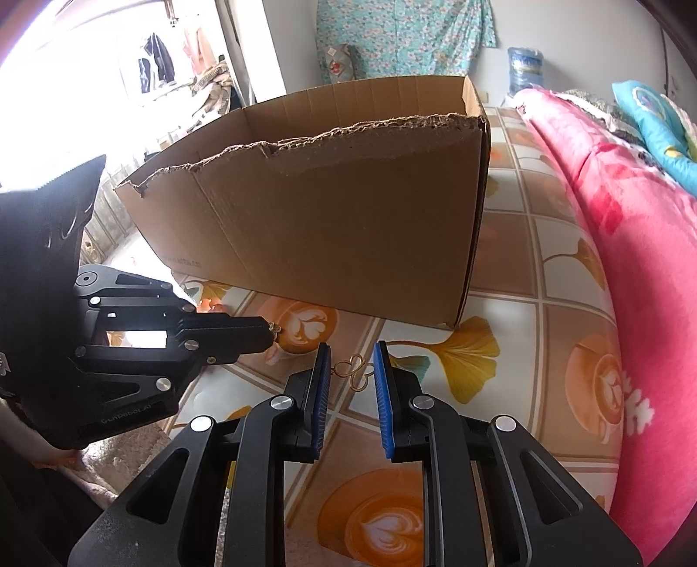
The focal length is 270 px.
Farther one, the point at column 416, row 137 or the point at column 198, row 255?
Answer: point at column 198, row 255
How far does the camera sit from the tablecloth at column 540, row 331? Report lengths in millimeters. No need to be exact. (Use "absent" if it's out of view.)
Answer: 124
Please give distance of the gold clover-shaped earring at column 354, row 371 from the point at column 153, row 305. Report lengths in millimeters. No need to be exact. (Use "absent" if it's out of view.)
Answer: 115
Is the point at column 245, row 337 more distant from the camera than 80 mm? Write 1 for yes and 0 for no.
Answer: 1
